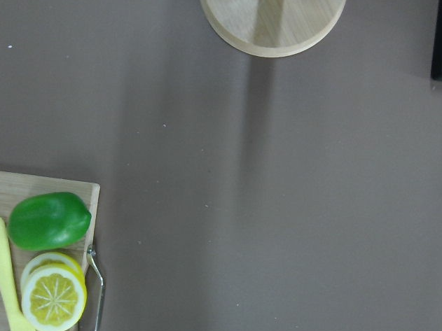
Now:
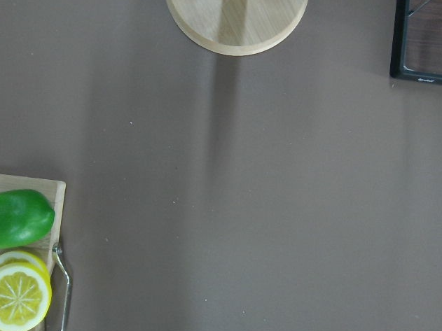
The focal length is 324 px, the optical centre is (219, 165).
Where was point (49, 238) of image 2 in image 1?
[84, 240]
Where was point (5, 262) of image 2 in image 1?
[41, 263]
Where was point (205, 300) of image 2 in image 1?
[237, 305]
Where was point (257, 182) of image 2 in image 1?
[291, 187]
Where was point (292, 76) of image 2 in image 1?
[328, 78]
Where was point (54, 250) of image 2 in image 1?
[88, 252]
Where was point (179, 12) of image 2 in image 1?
[214, 13]
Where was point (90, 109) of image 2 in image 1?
[123, 111]
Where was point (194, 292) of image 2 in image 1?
[226, 296]
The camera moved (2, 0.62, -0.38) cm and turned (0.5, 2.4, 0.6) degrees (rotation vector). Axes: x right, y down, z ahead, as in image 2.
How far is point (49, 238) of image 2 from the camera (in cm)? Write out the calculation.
Match in image 1: (84, 240)
Lens distortion: small
Corrected for the turn = (84, 240) rotated by (-0.5, -2.4, -0.6) degrees = (68, 246)
Shift in x = 68 - 49 = 19 px
Pixels from centre = 68 - 219 = -151 px
Depth = (focal length × move right - pixels from centre × move ahead) / shift = (324 × 2 - (-151) × (-0.38)) / 19 = (648 - 57.38) / 19 = 590.62 / 19 = 31.1 cm
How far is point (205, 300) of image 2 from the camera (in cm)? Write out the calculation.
Match in image 1: (237, 305)
Lens distortion: small
Corrected for the turn = (237, 305) rotated by (-0.5, -2.4, -0.6) degrees = (225, 308)
Shift in x = 225 - 205 = 20 px
Pixels from centre = 225 - 219 = 6 px
Depth = (focal length × move right - pixels from centre × move ahead) / shift = (324 × 2 - 6 × (-0.38)) / 20 = (648 - (-2.28)) / 20 = 650.28 / 20 = 32.5 cm
